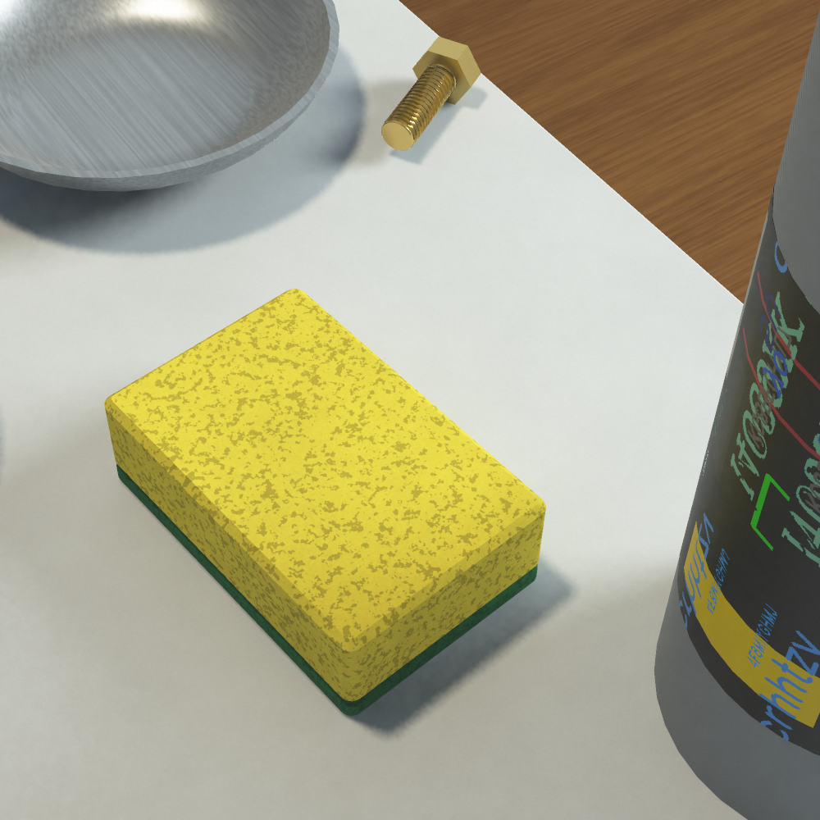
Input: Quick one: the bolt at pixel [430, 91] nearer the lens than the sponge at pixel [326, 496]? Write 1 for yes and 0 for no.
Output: 0
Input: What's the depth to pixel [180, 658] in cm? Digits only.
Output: 40.3
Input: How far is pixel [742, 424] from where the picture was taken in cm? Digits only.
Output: 30.9
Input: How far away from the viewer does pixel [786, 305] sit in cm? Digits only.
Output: 27.9
